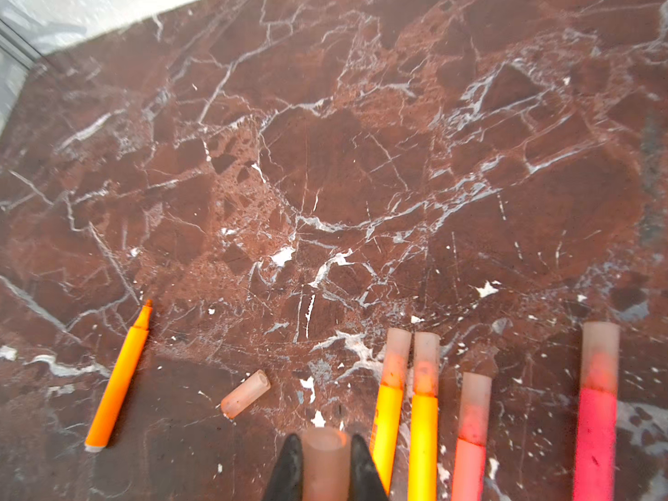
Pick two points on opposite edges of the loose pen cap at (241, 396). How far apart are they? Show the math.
Real span ≈ 4.0 cm
Edges: (222, 413), (266, 376)
Apparent span = sqrt((266 - 222)^2 + (413 - 376)^2) = 57 px
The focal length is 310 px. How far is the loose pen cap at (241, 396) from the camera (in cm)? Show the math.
Distance = focal length * real span / apparent span = 310 * 4.0 / 57 = 21.8 cm
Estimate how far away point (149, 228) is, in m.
0.326
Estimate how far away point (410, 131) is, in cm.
26.1
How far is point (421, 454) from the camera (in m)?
0.179
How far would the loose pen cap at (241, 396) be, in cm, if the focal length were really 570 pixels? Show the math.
Distance = focal length * real span / apparent span = 570 * 4.0 / 57 = 40.0 cm
